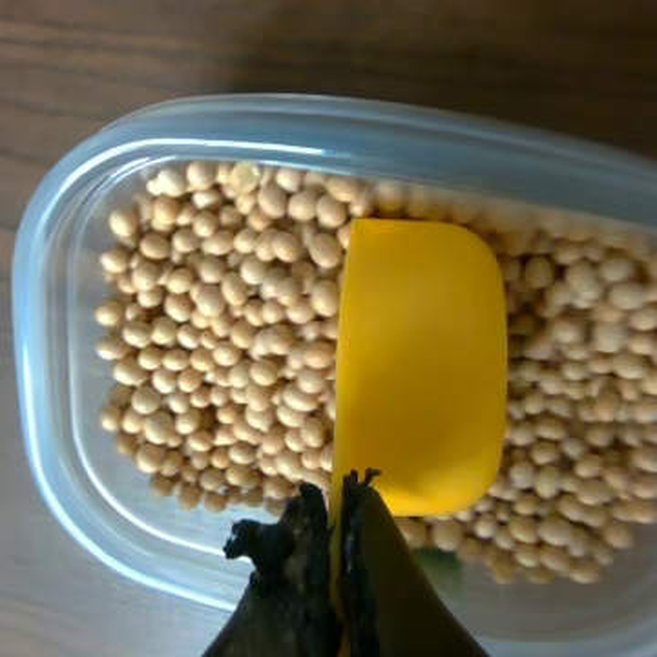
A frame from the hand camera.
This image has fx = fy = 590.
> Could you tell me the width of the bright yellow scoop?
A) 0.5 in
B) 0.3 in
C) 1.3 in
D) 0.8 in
C
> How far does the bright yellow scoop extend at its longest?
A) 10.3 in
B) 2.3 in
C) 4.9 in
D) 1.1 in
B
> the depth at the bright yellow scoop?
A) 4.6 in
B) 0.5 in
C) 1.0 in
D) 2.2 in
A
